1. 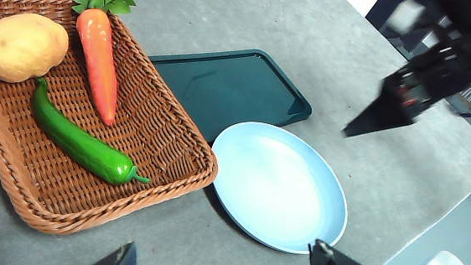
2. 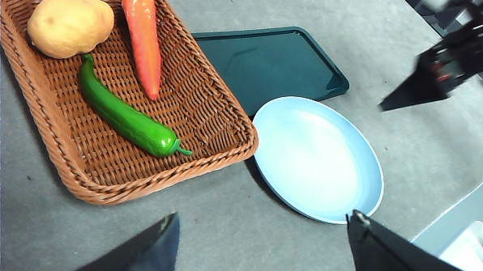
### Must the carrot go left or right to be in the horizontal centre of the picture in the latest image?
right

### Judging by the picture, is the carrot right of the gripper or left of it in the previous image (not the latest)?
left

